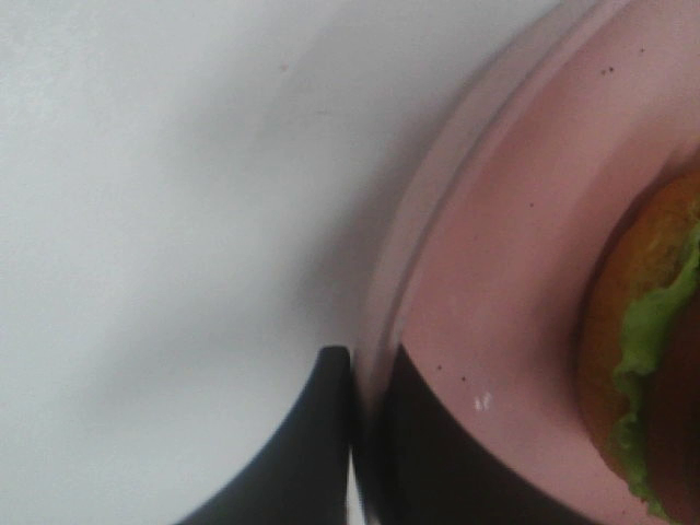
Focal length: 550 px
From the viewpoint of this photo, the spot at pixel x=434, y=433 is 8 cm away.
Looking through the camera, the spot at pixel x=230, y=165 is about 14 cm away.
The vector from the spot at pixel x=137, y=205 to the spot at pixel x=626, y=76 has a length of 12 cm.
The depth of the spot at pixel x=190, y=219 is 15 cm.
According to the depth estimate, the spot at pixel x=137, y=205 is 14 cm from the camera.
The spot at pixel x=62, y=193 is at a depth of 14 cm.
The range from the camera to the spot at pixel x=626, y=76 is 12 cm.
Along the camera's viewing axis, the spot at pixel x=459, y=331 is 13 cm out.
